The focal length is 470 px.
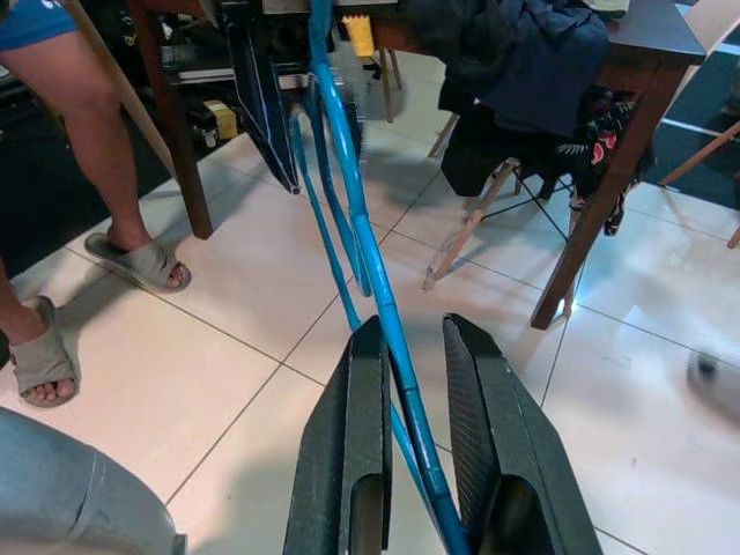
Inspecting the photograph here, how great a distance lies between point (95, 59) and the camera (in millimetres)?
810

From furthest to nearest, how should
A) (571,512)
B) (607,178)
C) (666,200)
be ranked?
(666,200) → (607,178) → (571,512)

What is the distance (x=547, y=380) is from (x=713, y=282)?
62.9 cm

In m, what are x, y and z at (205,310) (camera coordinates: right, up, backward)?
(-0.388, -0.091, -1.089)

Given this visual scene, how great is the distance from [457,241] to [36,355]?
928 millimetres

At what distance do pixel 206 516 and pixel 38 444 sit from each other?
543 mm

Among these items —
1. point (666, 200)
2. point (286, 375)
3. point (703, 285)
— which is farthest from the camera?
point (666, 200)

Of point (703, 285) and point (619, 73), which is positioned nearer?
point (619, 73)

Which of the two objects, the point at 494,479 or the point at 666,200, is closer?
the point at 494,479

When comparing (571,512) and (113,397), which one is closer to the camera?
(571,512)

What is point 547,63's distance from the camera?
69.0cm

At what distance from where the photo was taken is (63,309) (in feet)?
3.496

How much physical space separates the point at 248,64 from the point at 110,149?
35.27 inches

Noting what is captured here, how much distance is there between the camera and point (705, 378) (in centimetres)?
102.8

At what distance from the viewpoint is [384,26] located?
750 millimetres

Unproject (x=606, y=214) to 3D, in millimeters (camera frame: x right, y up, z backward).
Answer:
(443, 108, -868)

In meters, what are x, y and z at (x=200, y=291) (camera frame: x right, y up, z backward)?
(-0.412, -0.049, -1.127)

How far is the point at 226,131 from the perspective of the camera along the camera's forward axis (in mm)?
1525

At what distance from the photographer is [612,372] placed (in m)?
1.026

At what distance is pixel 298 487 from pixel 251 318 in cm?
105.1

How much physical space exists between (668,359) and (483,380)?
3.935 feet

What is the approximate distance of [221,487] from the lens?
825mm

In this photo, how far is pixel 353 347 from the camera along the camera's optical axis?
0.089 meters
